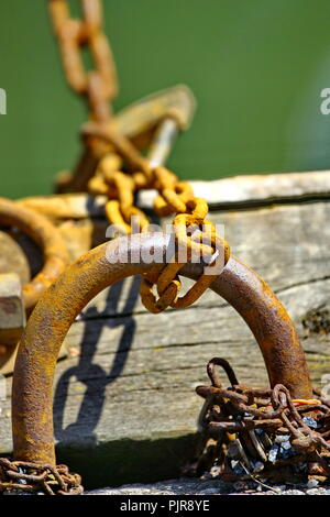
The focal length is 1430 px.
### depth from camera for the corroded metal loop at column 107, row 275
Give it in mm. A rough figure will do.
938 mm.

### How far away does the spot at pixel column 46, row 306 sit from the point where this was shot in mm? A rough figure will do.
938 mm.

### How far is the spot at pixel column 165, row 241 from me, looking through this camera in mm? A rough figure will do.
937 mm.

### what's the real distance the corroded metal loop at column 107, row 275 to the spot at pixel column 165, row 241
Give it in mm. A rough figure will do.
44 mm.

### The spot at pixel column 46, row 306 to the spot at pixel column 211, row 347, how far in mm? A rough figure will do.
194 mm.

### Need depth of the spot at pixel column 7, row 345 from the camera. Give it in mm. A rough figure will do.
1063 mm.

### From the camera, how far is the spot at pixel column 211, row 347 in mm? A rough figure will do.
1091 mm.

